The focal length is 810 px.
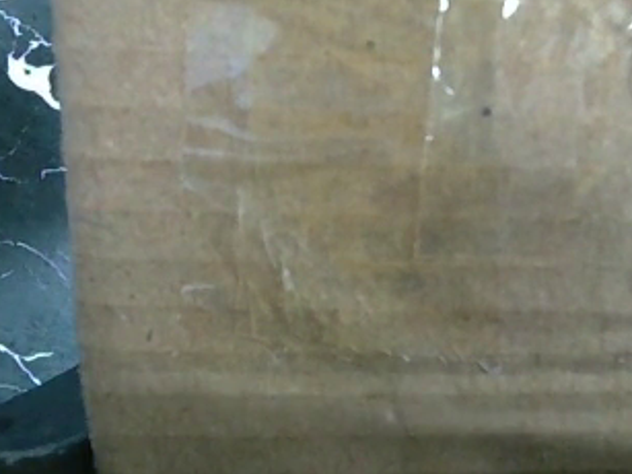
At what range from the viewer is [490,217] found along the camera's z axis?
0.221 ft

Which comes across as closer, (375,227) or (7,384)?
(375,227)

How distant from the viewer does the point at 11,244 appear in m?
0.317

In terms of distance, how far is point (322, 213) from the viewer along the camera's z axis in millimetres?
68

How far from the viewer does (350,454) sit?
0.247 feet

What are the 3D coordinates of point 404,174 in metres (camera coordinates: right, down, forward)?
(0.007, -0.005, 0.067)

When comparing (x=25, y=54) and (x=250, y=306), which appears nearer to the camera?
(x=250, y=306)

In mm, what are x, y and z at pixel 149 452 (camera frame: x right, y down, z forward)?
(-15, 19, 76)

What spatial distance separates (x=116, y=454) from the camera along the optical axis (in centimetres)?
7.6

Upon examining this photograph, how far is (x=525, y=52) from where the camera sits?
62 mm

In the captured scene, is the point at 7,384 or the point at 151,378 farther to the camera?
the point at 7,384

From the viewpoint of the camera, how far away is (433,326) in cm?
7.1

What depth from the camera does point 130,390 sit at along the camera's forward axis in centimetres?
7.4

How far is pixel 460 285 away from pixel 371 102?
0.018m

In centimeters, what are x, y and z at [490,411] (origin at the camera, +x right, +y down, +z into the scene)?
(1.6, 1.6, 7.3)

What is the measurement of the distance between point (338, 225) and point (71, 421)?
0.116 ft

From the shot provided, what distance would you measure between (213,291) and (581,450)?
37 mm

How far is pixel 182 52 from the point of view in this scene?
64mm
